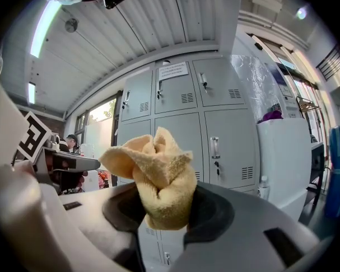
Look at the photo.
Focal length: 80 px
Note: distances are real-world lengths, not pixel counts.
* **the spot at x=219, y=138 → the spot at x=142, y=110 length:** 50.4cm
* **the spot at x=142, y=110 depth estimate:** 55.1cm
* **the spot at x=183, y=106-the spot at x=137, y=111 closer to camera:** The spot at x=183, y=106
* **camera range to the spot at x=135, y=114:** 56.3cm
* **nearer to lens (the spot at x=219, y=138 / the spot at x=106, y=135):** The spot at x=219, y=138
